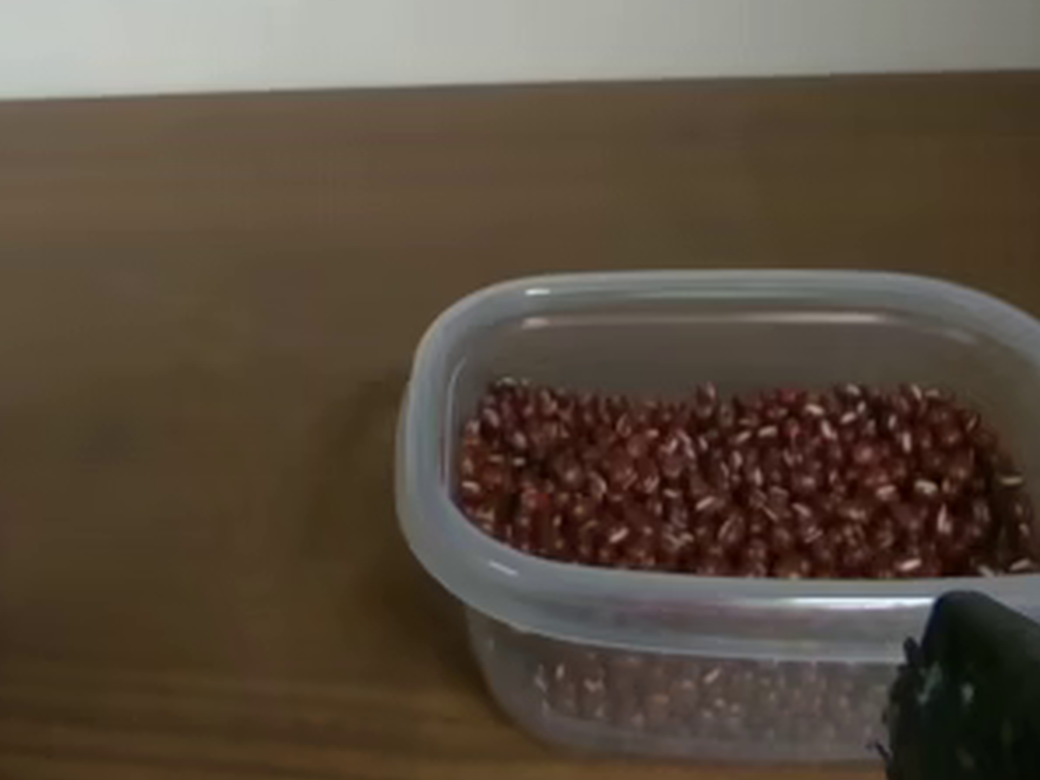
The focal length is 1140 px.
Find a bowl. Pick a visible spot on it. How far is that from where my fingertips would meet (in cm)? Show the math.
Where the fingertips would meet: at (369, 641), depth ≈ 9.5 cm
Bowl: at (642, 662), depth ≈ 23.9 cm
Ahead = object depth - fingertip depth = 23.9 - 9.5 = 14.4 cm
Right of the fingertips ≈ 5.7 cm
Down from the fingertips ≈ 5.8 cm
Distance = √(ahead² + right² + down²) = √(14.4² + 5.7² + 5.8²) = 16.5 cm
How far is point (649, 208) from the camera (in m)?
0.498
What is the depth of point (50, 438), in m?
0.389
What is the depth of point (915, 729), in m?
0.094
